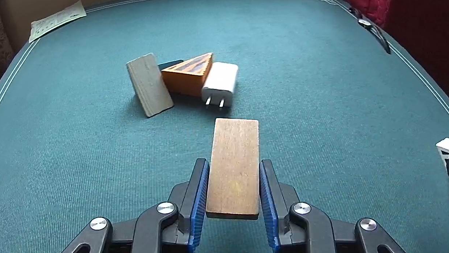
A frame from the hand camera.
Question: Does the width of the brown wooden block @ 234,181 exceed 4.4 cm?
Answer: No

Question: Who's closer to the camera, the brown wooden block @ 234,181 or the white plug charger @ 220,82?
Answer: brown wooden block

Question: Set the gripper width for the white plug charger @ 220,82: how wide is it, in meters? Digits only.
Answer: 0.028

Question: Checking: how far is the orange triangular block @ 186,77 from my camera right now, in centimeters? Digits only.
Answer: 21.3

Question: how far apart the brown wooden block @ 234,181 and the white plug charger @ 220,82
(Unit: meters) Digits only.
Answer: 0.123

